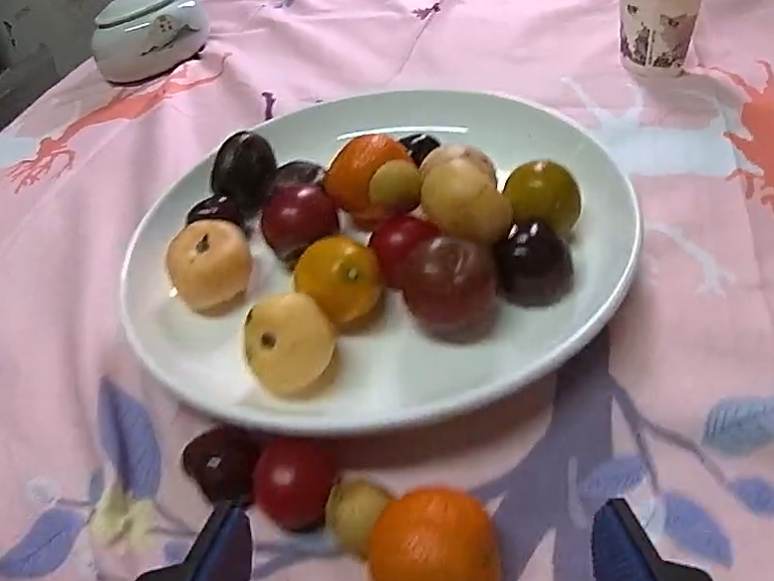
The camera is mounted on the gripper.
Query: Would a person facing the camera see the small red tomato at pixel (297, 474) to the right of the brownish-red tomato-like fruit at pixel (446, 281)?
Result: yes
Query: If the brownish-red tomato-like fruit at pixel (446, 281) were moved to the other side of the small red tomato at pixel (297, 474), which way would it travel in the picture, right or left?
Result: left
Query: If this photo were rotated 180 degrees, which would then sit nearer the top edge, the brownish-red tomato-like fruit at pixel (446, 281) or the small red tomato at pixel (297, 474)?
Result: the small red tomato
